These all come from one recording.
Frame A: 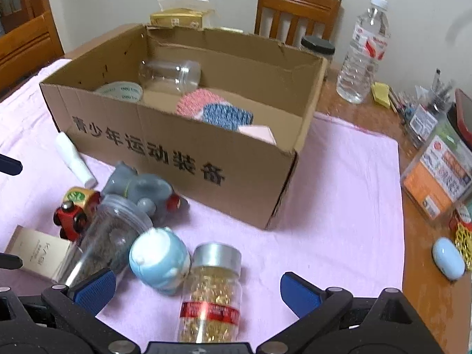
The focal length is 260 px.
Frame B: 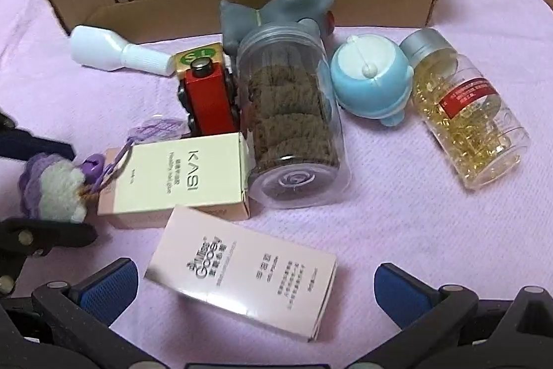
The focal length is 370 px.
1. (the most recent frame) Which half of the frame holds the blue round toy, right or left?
Right
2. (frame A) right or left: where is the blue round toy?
Left
